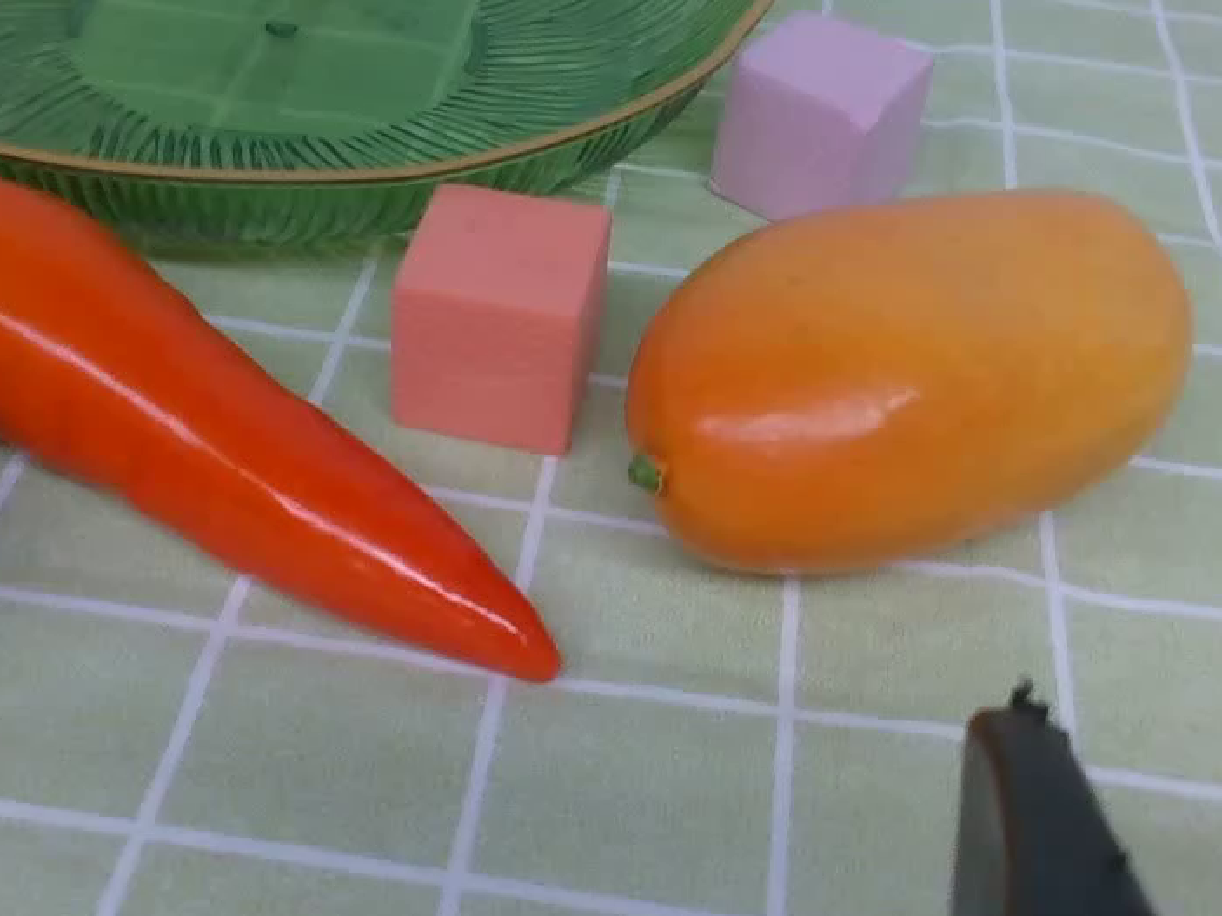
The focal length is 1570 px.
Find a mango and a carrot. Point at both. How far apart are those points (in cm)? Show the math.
Mango: pixel (909, 378), depth ≈ 25.1 cm
Carrot: pixel (178, 416), depth ≈ 26.2 cm
Difference in the image plane ≈ 11.9 cm
Depth difference = 26.2 − 25.1 = 1.1 cm
Total distance = √(difference in the image plane² + depth difference²) = √(11.9² + 1.1²) = 12.0 cm
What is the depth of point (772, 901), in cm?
23.4
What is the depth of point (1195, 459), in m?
0.315
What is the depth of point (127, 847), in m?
0.232
